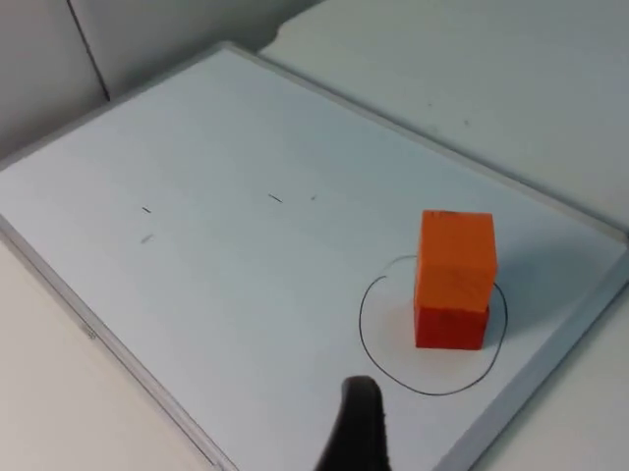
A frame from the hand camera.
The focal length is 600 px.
The distance separating the surface at column 44, row 352 and the surface at column 448, row 404 is roughly 338 mm.
In this image, the depth of the surface at column 44, row 352 is roughly 518 mm.
The surface at column 163, row 175 has a depth from the camera of 655 mm.
The image puts the surface at column 85, row 450 at a depth of 453 mm.
The depth of the surface at column 545, row 430 is 431 mm.
The z-distance from the camera to the surface at column 562, row 442 is 424 mm.
The distance between the camera and the surface at column 16, row 71 comes out to 693 mm.
Seen from the camera, the surface at column 448, row 404 lies at a depth of 445 mm.
